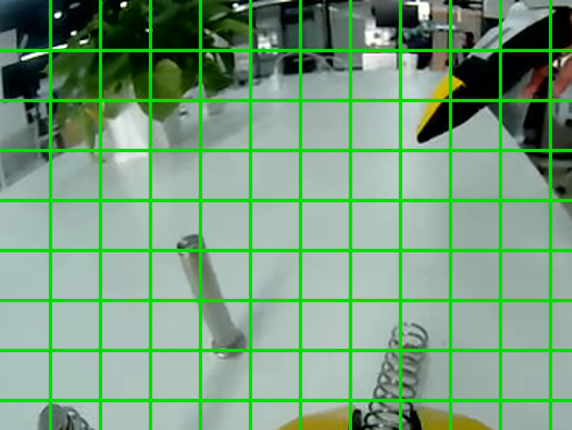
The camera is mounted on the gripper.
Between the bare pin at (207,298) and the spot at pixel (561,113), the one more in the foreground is the bare pin at (207,298).
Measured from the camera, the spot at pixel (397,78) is 109.6 centimeters away.
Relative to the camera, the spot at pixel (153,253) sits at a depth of 25.6 centimeters.
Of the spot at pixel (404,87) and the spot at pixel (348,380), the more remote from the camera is the spot at pixel (404,87).
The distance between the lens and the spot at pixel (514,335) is 12.8 centimeters.
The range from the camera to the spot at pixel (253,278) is 20.5 centimeters.
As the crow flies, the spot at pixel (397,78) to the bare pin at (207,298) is 114.6 centimeters.
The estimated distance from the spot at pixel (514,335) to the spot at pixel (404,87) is 85.4 centimeters.
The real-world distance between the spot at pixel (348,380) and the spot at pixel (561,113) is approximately 226.5 centimeters.
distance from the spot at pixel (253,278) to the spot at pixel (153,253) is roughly 9.8 centimeters
